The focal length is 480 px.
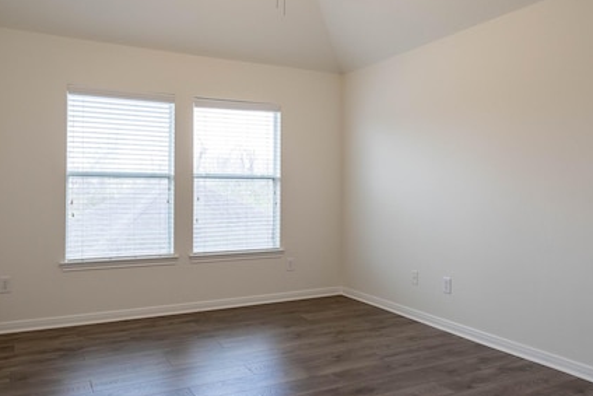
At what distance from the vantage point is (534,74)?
3.27 metres

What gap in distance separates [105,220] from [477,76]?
3505mm

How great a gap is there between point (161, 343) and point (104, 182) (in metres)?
1.60

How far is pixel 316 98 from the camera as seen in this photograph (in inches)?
213

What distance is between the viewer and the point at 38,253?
4246mm

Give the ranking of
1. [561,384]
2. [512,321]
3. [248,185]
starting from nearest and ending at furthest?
1. [561,384]
2. [512,321]
3. [248,185]

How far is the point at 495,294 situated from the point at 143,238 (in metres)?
3.17

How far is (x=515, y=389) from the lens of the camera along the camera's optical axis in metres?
2.85

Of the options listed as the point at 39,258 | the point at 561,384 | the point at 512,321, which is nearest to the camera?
the point at 561,384

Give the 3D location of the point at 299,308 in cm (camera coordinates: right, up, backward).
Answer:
(4, -111, -490)

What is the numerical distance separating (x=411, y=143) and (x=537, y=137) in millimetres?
1345

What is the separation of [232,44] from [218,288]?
8.13 feet

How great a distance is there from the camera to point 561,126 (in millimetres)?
3101

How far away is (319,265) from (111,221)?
7.40 feet

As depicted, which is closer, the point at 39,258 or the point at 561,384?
the point at 561,384

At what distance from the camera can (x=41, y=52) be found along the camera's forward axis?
4190 millimetres

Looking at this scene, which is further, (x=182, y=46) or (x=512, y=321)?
(x=182, y=46)

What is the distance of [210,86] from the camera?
15.9 feet

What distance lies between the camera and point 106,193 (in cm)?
449

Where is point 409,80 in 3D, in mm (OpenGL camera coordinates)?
(1089, 1135, -4497)

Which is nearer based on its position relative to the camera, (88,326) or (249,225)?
(88,326)

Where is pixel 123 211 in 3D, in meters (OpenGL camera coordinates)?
(-1.61, -0.12, -4.55)

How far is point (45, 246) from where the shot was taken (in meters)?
4.26
